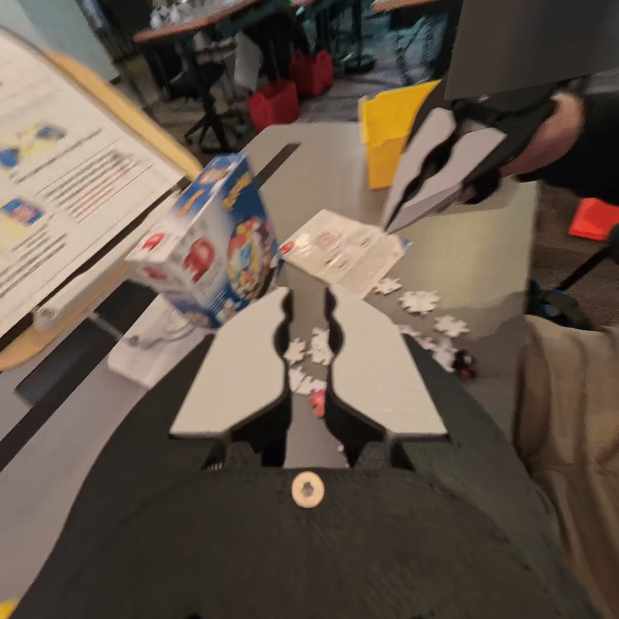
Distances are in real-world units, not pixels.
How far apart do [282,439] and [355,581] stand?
0.297m

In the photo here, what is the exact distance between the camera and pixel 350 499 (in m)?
0.047

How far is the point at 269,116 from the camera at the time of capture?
2.497 metres

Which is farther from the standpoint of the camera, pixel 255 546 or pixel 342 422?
pixel 342 422

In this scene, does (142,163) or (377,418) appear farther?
(142,163)

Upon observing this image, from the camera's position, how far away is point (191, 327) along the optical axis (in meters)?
0.431

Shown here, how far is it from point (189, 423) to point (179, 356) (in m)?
0.386

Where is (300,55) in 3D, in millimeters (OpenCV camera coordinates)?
(-103, -2836, 2905)

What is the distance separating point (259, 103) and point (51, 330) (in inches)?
117.11

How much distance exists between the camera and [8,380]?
45.2cm

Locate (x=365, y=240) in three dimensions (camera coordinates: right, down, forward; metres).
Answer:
(0.102, -0.127, 0.474)

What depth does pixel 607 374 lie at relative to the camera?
280 millimetres

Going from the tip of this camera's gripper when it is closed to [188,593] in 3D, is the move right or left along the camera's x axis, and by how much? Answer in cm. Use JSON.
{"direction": "left", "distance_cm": 1.8}

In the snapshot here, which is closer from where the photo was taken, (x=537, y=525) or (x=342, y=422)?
(x=537, y=525)

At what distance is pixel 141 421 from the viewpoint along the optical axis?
0.065 m

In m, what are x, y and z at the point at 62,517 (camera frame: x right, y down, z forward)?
(-0.295, 0.248, 0.310)

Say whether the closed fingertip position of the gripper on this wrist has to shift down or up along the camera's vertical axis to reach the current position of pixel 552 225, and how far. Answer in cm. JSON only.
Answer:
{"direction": "up", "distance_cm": 40.1}

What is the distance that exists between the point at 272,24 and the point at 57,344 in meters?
3.502

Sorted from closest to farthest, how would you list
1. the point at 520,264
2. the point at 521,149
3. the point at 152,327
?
1. the point at 521,149
2. the point at 520,264
3. the point at 152,327

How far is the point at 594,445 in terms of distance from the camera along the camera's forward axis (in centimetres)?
24.2

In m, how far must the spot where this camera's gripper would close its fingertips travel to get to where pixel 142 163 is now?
0.345

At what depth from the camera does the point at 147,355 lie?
0.419m

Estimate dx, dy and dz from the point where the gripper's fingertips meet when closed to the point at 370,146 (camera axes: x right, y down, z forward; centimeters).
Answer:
(11.1, -28.9, 33.4)

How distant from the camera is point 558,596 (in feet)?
0.131

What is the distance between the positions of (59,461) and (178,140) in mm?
3587

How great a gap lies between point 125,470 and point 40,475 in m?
0.470

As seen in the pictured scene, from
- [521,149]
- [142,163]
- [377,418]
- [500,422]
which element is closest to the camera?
[377,418]
